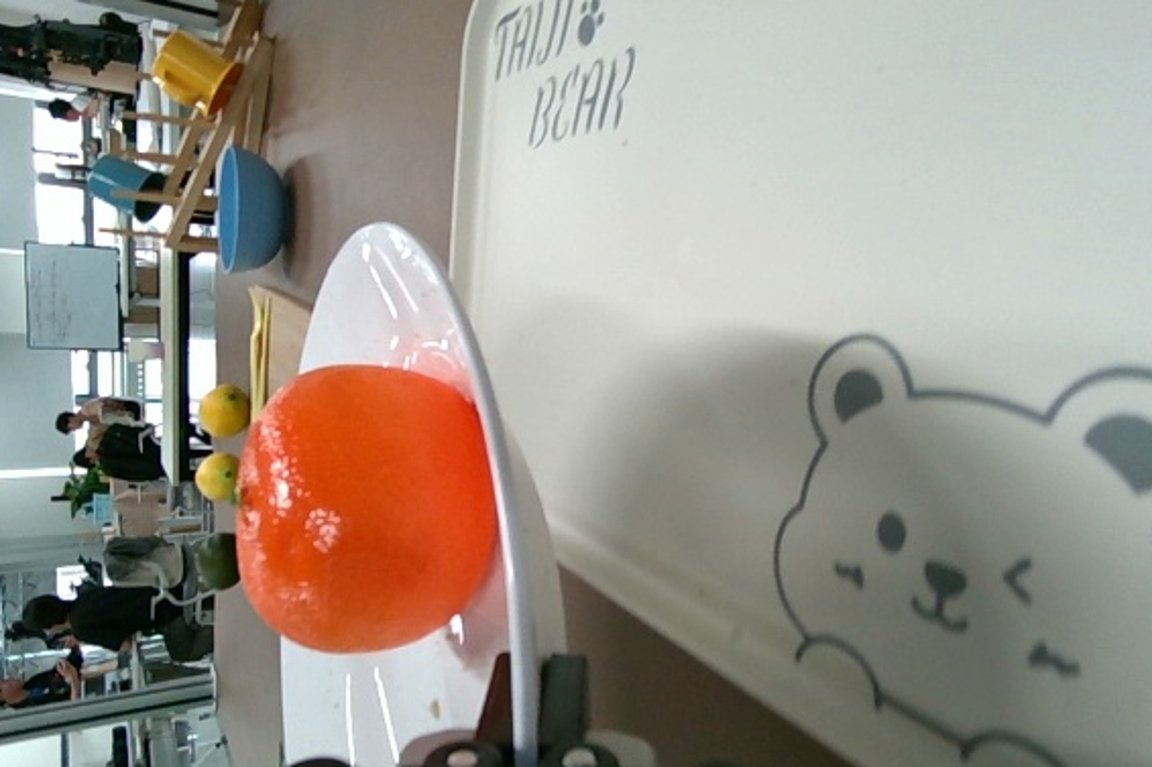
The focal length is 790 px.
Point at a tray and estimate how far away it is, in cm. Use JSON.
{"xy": [847, 228], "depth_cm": 21.0}
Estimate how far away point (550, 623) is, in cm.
15.4
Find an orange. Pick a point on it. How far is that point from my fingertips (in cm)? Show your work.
Where the fingertips would meet: pixel (545, 703), depth ≈ 16.4 cm
Orange: pixel (369, 515), depth ≈ 17.7 cm
Ahead = object depth - fingertip depth = 17.7 - 16.4 = 1.3 cm
Right of the fingertips ≈ -4.0 cm
Down from the fingertips ≈ -3.7 cm
Total distance = √(ahead² + right² + down²) = √(1.3² + (-4.0)² + (-3.7)²) = 5.6 cm
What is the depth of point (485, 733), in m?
0.129
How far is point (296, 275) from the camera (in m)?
0.785
